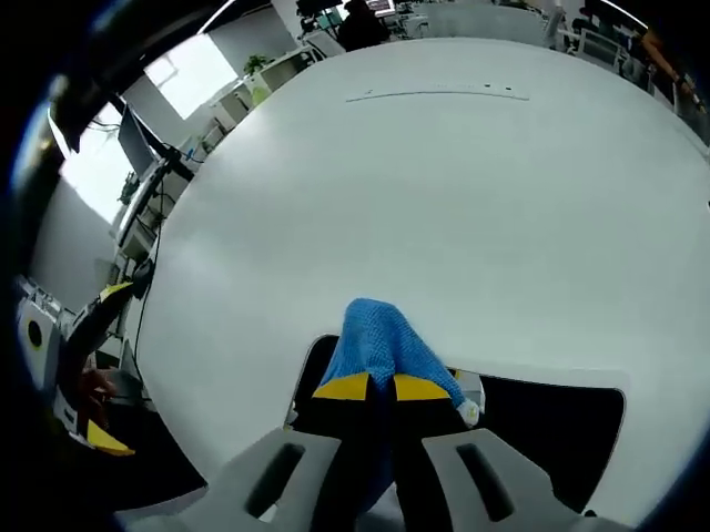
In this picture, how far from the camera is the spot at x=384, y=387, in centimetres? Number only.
10.0
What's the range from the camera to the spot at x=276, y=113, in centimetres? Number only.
41.6
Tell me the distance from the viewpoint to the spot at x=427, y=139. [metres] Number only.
0.215
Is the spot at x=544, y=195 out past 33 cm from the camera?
No.
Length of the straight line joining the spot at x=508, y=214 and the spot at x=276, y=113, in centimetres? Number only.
51.7
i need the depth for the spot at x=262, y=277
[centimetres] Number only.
20.4
